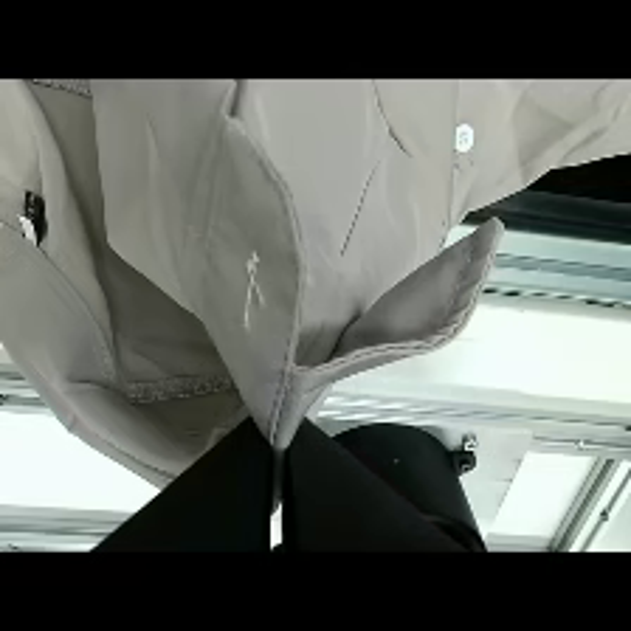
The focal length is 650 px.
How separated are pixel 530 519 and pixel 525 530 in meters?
0.014

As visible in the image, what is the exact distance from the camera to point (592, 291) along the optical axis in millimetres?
373

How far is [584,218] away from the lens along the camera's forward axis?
349 mm

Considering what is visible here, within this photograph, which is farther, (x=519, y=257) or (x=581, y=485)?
(x=581, y=485)

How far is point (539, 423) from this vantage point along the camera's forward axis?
0.435m

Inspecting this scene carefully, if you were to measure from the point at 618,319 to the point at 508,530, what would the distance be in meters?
0.220

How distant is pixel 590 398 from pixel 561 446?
4.8 centimetres

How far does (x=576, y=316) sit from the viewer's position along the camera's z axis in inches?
15.09

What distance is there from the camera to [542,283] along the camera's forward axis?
0.369 meters

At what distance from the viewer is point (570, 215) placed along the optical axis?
348mm

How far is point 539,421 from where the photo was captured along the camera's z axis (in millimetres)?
433

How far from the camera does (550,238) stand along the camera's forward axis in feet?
1.159

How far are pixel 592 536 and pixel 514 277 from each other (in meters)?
0.291

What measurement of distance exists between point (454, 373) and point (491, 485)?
0.398 ft

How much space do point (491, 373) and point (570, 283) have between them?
0.236 feet

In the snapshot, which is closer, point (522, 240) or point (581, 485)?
point (522, 240)

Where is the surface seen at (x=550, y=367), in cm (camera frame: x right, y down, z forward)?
(17.3, 1.1, 40.5)

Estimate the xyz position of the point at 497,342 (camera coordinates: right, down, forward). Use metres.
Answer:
(0.135, -0.005, 0.392)

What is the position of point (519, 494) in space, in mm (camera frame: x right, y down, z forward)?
(189, 111, 497)

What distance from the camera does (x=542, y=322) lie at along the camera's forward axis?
385 mm

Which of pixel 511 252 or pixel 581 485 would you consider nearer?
pixel 511 252
